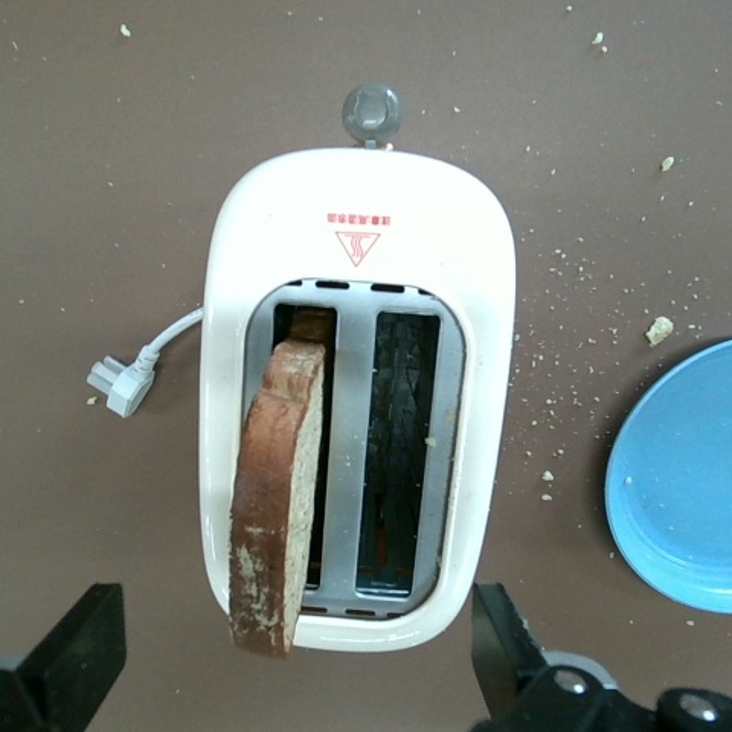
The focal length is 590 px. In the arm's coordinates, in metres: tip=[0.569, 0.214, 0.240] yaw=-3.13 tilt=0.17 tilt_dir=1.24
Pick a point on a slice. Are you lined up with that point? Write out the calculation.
Slice: pixel (276, 505)
Going straight down, the gripper lands at: (325, 463)
Offset right in the image ≈ -0.010 m
Offset up in the image ≈ 0.016 m, after correcting for the viewing angle (in raw pixels, the point is below the landing spot)
Image right, in the arm's axes = (cos(yaw), sin(yaw)) = (cos(-3.13), sin(-3.13)) = (-1.000, -0.012)
Image up, in the arm's axes = (-sin(yaw), cos(yaw)) = (0.012, -1.000)
Move = offset right × image right + offset up × image up = -0.010 × (-1.000, -0.012) + 0.016 × (0.012, -1.000) = (0.010, -0.016) m
Target = tip + move = (0.569, 0.214) + (0.010, -0.016) = (0.579, 0.198) m
Length of the move = √(0.010² + (-0.016)²) = 0.019 m
Lined up (within 0.02 m)? 0.019 < 0.02, so yes
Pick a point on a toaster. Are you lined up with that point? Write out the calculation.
Toaster: pixel (479, 304)
Going straight down, the gripper lands at: (325, 463)
Offset right in the image ≈ 0.062 m
Offset up in the image ≈ 0.068 m
Image right, in the arm's axes = (cos(yaw), sin(yaw)) = (cos(-3.13), sin(-3.13)) = (-1.000, -0.012)
Image up, in the arm's axes = (-sin(yaw), cos(yaw)) = (0.012, -1.000)
Move = offset right × image right + offset up × image up = 0.062 × (-1.000, -0.012) + 0.068 × (0.012, -1.000) = (-0.061, -0.069) m
Target = tip + move = (0.569, 0.214) + (-0.061, -0.069) = (0.508, 0.145) m
Length of the move = √((-0.061)² + (-0.069)²) = 0.092 m
Lined up (within 0.02 m)? 0.092 ≥ 0.02, so no
